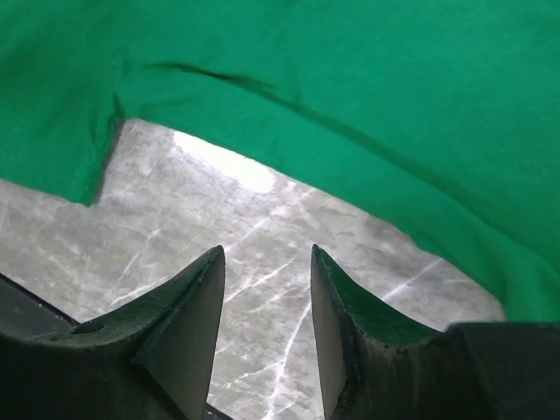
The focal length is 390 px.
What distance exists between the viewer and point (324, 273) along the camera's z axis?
0.376ft

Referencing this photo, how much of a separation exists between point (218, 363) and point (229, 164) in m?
0.141

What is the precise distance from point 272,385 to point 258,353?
26 millimetres

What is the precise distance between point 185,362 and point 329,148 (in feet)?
0.493

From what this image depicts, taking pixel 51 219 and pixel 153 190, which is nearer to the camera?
pixel 153 190

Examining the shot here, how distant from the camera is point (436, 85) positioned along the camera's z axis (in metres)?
0.202

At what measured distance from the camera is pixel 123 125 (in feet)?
0.806

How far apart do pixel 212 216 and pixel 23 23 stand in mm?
165

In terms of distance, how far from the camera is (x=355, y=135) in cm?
21.6

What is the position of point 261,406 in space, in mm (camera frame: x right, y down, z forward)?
(-13, 139, 277)

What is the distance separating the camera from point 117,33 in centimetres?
22.4

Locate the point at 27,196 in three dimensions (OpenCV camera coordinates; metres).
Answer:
(-0.178, -0.010, 0.275)

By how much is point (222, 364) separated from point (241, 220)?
10.7 centimetres

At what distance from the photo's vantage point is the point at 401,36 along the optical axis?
0.657 feet

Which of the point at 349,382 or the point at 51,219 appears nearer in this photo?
the point at 349,382

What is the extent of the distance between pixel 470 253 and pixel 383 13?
0.442ft

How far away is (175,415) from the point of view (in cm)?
8.5

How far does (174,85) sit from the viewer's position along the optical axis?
22.1 centimetres

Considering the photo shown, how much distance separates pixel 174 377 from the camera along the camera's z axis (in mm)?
84

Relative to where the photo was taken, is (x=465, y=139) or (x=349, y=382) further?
(x=465, y=139)

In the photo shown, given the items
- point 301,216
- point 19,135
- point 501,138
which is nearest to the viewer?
point 501,138

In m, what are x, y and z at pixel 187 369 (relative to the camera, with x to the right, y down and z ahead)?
(-0.022, 0.039, 0.095)

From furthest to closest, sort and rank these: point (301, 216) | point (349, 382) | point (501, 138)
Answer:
point (301, 216) > point (501, 138) > point (349, 382)
